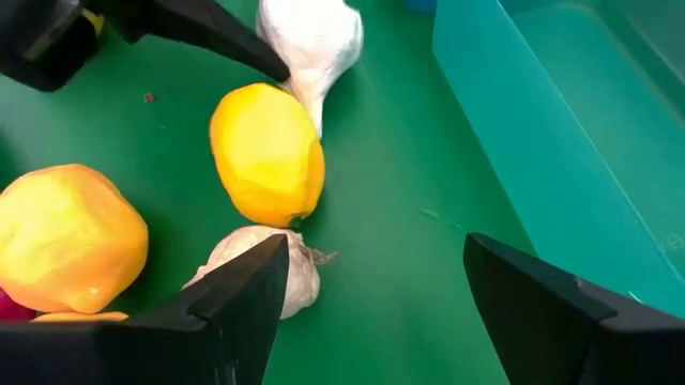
* **forward distance from the jaw tips along the tool axis to the lemon at (268, 155) (mm):** 48
* **left-right and up-down from the gripper's centerline to the lemon at (268, 155) (mm; count right and up as positive):** (-42, 19)
